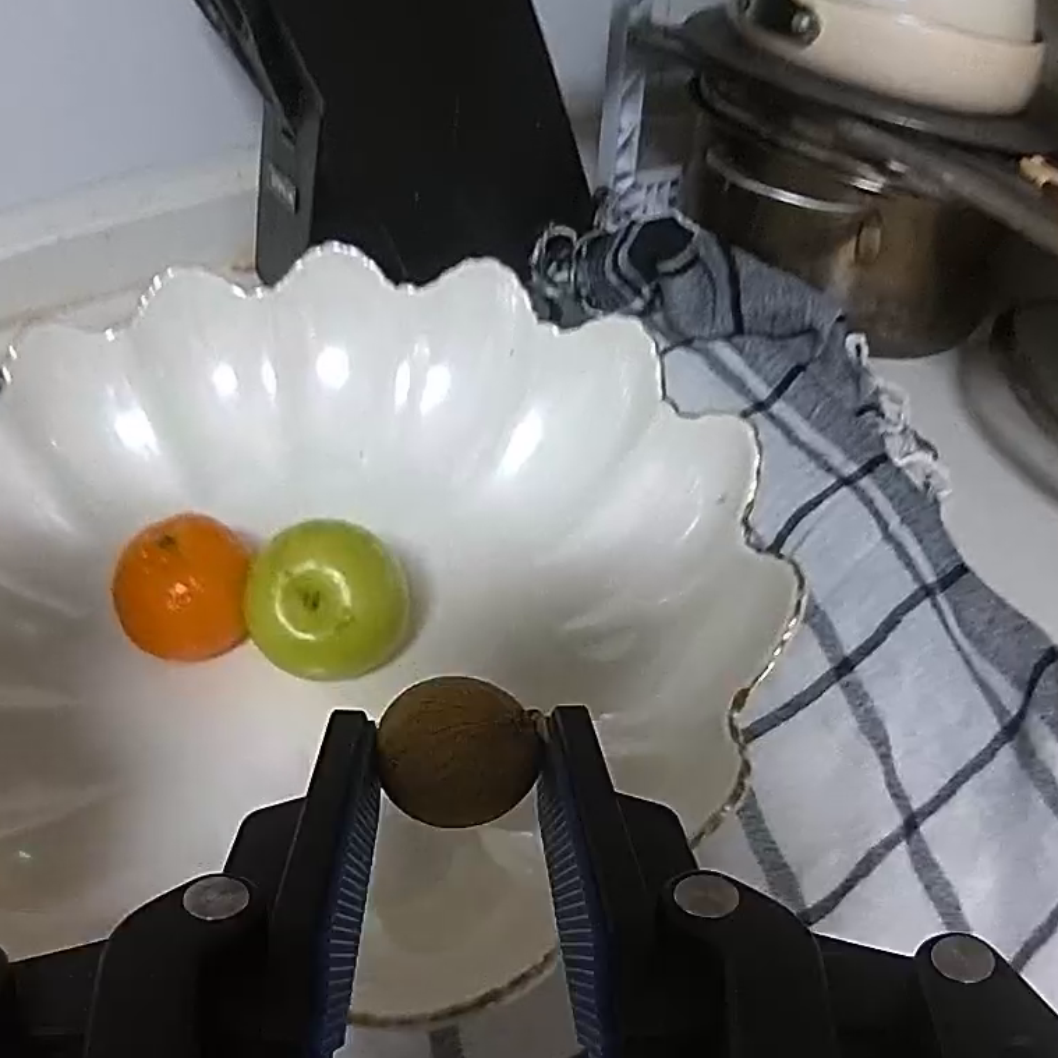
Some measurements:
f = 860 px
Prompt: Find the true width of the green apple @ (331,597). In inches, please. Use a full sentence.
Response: The physical width of the green apple @ (331,597) comes out to 1.9 inches.

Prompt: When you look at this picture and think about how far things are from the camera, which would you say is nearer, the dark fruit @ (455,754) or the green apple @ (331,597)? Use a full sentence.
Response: Of the green apple @ (331,597) and the dark fruit @ (455,754), the one nearer the lens is the dark fruit.

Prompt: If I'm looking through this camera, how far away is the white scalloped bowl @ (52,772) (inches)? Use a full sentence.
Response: The distance from the camera to the white scalloped bowl @ (52,772) comes out to 9.2 inches.

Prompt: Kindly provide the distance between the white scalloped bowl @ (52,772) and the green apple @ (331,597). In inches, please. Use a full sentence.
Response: The real-world distance between the white scalloped bowl @ (52,772) and the green apple @ (331,597) is approximately 4.1 inches.

